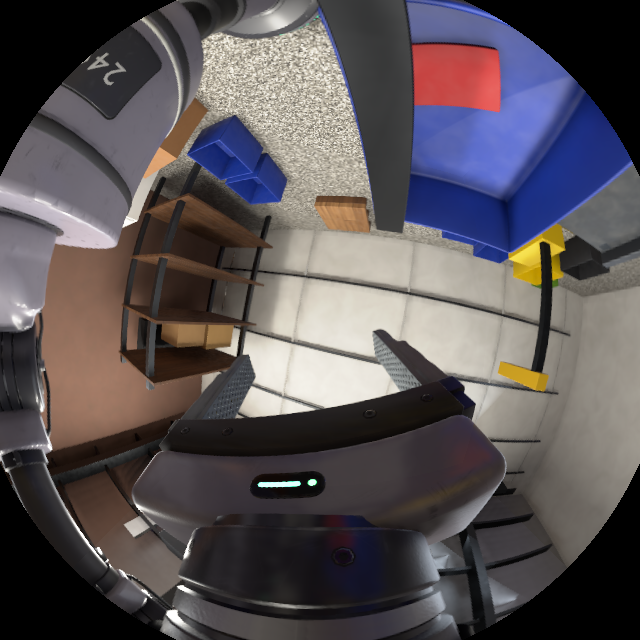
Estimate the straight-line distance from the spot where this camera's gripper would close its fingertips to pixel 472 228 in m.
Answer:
0.338

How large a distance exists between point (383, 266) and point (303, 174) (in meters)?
1.493

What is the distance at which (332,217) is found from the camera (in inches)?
80.32

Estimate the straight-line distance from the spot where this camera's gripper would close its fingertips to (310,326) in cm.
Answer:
259.7

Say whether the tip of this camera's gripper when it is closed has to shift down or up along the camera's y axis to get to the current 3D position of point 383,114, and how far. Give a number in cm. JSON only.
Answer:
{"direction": "up", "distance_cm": 16.8}

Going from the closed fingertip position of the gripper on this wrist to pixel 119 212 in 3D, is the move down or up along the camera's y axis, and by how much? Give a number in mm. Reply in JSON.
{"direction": "up", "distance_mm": 148}

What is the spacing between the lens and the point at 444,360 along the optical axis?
2.256 metres

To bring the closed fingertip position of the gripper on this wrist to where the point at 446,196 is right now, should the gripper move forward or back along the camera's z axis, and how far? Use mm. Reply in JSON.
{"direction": "forward", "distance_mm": 101}

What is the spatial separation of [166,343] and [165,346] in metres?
0.041

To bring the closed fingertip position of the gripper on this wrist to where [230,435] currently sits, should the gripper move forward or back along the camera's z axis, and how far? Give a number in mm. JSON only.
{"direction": "back", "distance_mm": 121}

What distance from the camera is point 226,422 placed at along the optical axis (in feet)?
0.227

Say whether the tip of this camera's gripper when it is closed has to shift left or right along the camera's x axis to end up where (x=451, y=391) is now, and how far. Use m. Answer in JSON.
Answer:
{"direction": "right", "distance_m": 0.063}

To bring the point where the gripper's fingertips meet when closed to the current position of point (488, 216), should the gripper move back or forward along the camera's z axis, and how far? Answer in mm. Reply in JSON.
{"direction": "forward", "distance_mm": 76}

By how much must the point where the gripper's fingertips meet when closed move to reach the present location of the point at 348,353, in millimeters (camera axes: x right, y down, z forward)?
(365, 390, 2434)

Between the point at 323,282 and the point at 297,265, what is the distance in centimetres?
46.2

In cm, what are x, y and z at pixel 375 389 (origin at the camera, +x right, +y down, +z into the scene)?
(69.8, 87.4, 249.8)

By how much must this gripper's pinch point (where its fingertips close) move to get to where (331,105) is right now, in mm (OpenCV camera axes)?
(71, -1220, 554)

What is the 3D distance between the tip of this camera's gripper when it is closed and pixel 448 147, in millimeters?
358

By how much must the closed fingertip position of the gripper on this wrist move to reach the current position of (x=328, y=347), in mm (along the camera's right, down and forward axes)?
(116, 322, 2513)

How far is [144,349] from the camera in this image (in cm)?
181.9
